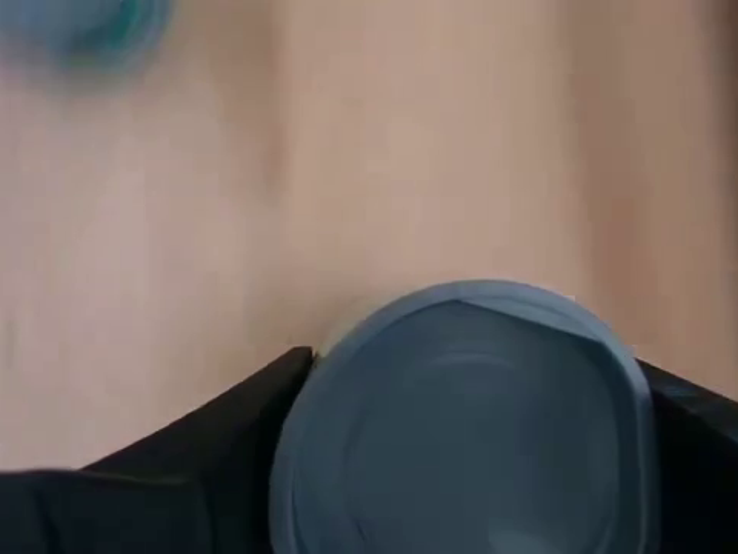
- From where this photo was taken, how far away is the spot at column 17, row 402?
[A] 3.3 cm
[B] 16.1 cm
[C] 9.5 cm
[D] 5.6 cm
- [B]
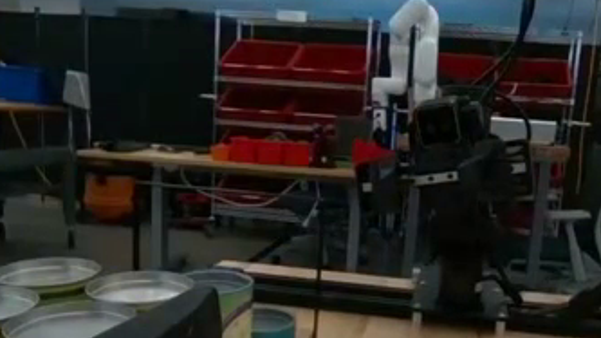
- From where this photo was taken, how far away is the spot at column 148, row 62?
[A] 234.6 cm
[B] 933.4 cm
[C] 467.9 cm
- [C]
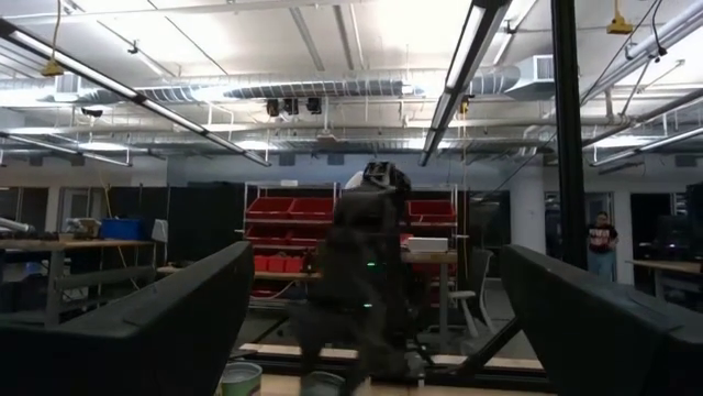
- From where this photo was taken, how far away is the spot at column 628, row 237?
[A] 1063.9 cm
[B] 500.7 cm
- [B]
